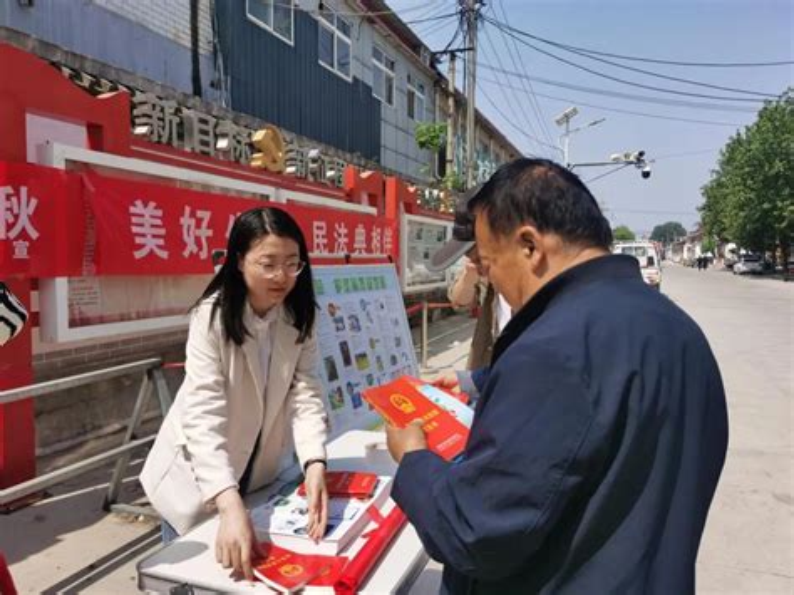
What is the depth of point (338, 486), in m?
1.80
